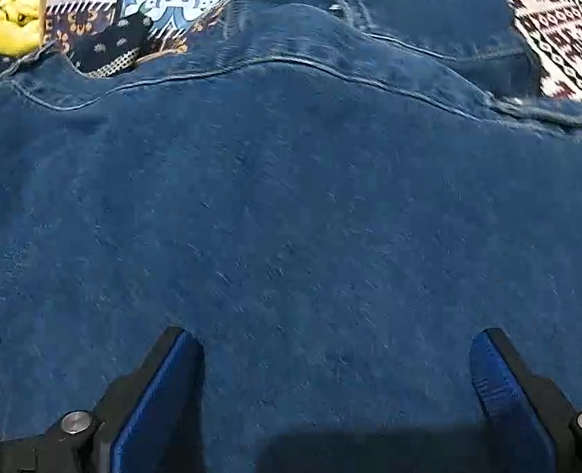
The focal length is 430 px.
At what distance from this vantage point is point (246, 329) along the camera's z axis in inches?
4.85

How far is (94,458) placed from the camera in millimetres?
66

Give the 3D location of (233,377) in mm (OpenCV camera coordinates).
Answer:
(-17, 40, 117)

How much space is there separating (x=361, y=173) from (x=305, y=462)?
9.3cm

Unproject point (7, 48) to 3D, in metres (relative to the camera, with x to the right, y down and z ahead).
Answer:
(-0.339, -0.214, 0.382)

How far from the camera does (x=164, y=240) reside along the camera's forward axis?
137 mm

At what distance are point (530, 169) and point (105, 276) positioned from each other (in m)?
0.158

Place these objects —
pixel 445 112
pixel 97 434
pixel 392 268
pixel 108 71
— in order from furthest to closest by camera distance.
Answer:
pixel 108 71
pixel 445 112
pixel 392 268
pixel 97 434

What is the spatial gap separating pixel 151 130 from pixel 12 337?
0.318ft

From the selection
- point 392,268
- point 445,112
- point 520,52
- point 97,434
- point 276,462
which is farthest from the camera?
point 520,52

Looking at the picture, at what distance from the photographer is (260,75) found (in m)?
0.158

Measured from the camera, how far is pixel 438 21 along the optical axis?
0.677ft

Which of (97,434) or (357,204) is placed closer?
(97,434)

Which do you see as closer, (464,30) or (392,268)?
(392,268)

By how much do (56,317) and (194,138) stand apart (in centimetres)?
8.2

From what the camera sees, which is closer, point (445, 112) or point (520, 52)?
point (445, 112)

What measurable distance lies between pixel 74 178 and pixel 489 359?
16.1 cm

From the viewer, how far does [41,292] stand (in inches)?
5.37

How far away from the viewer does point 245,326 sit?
124 mm

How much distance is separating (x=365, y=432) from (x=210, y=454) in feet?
0.142

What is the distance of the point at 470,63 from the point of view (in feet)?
0.635

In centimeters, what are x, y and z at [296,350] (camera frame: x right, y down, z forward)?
(0.1, 3.2, 11.9)

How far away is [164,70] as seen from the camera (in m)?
0.181
